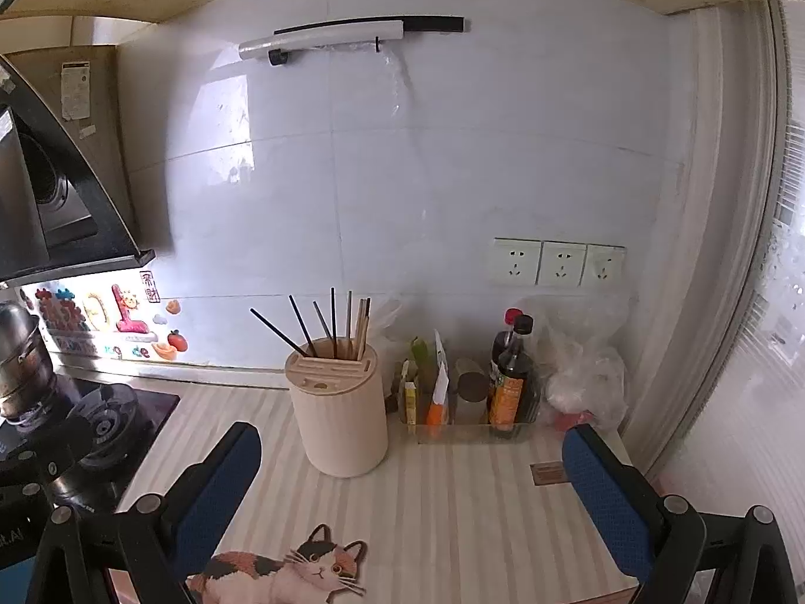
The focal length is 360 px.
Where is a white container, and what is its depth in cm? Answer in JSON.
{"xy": [336, 396], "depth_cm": 48.5}
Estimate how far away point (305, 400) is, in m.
0.495
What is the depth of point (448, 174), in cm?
53.9
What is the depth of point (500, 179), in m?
0.540
